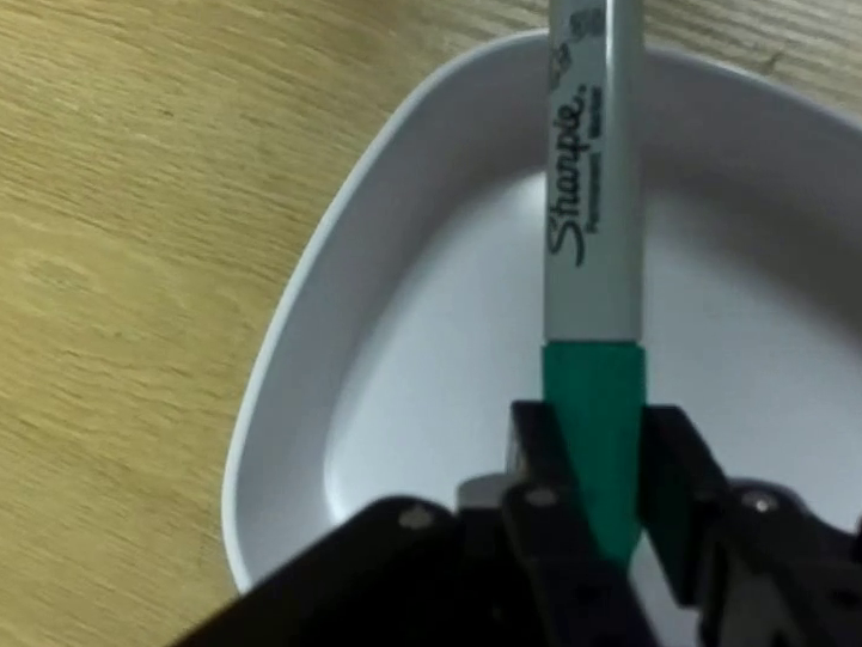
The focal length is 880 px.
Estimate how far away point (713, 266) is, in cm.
25.3
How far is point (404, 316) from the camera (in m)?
0.262
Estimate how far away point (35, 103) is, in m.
0.296
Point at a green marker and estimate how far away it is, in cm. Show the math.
Location: (593, 261)
Edges: (546, 257), (642, 257)
Size in pixels = 642 - 546 = 96 px
Real size ≈ 1.8 cm
Depth = focal length × real size / size in pixels = 880 × 1.8 / 96 = 16.5 cm
